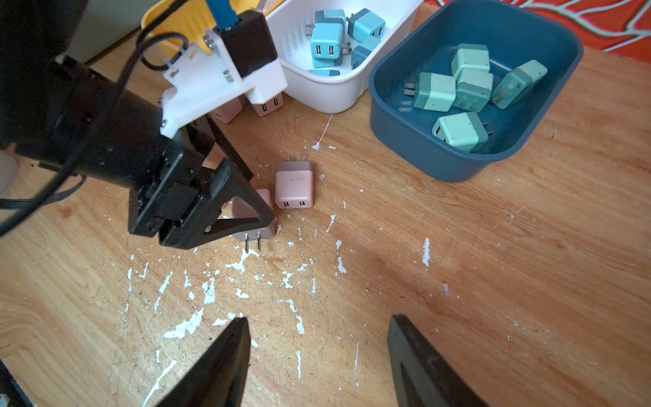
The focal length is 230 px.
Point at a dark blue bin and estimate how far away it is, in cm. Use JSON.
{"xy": [520, 37], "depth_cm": 30.0}
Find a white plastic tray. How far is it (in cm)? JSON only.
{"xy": [329, 94], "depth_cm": 27.9}
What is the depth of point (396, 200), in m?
0.263
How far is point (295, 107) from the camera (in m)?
0.330
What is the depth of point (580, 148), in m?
0.281
